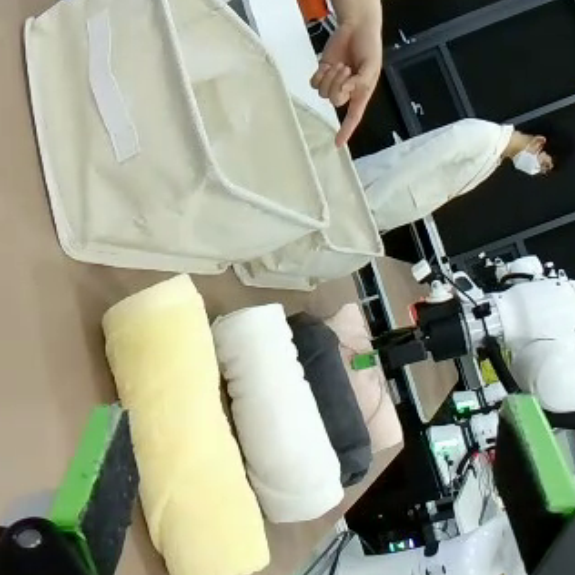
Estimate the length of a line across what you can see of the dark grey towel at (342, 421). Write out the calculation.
Physical size ≈ 20.8 cm
Edge pixels: (306, 314), (362, 480)
Apparent size = sqrt((362 - 306)^2 + (480 - 314)^2) = 175 px
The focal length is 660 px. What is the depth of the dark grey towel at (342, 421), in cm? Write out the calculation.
Distance from the camera = focal length * physical size / apparent size = 660 * 20.8 / 175 = 78.4 cm
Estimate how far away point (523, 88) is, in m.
4.555
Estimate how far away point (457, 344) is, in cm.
90.4
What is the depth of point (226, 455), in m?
0.446
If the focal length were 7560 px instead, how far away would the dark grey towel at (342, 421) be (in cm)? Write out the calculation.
Distance from the camera = focal length * physical size / apparent size = 7560 * 20.8 / 175 = 898.6 cm
